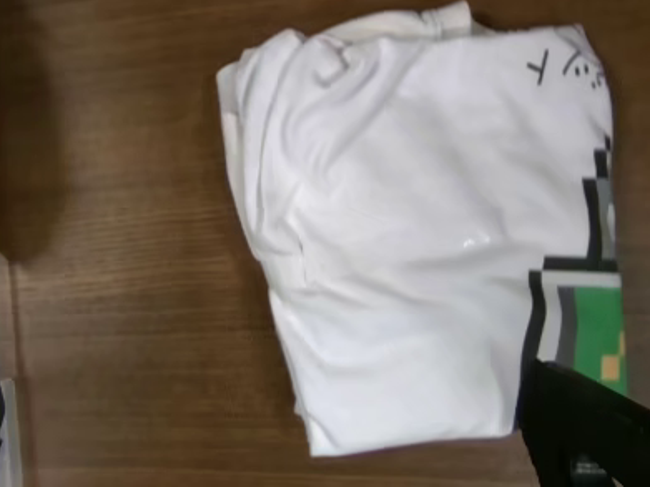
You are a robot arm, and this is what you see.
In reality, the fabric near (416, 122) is 147mm wide.
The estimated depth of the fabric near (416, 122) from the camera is 221mm.
